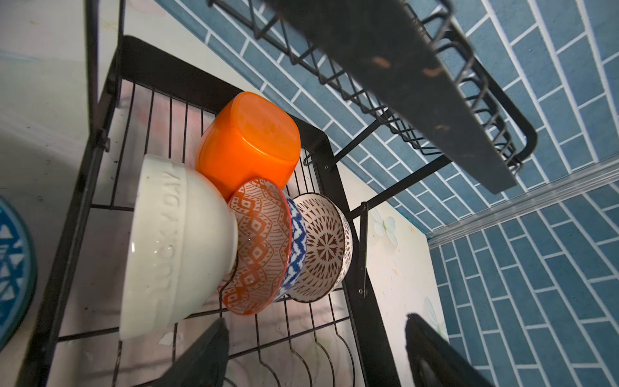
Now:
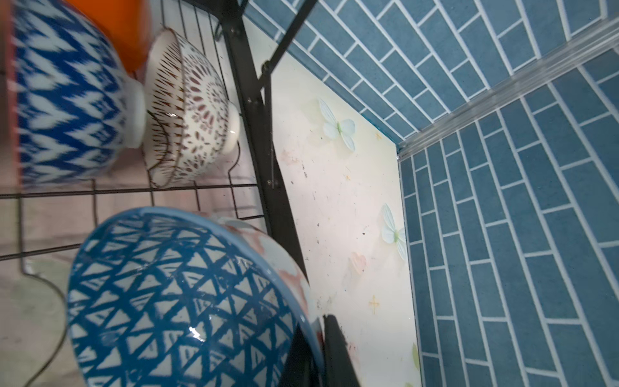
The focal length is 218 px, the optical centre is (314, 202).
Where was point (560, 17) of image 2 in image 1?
[561, 159]
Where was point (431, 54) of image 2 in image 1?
[459, 173]
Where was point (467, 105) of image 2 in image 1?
[490, 210]
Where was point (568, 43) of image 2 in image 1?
[571, 175]
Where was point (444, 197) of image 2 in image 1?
[479, 292]
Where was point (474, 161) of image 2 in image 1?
[503, 261]
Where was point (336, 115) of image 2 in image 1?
[381, 214]
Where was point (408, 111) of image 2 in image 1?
[437, 210]
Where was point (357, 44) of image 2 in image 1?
[399, 162]
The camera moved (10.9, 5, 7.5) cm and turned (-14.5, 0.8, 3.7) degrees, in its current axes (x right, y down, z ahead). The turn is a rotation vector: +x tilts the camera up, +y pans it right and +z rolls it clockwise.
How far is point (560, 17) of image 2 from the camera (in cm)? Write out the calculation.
Same point in image 1: (561, 159)
Lens distortion: small, but non-square pixels can throw off triangulation
Estimated depth ≈ 36.3 cm
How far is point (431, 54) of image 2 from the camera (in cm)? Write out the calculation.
Same point in image 1: (459, 173)
Lens distortion: small, but non-square pixels can throw off triangulation
Estimated depth ≈ 42.9 cm
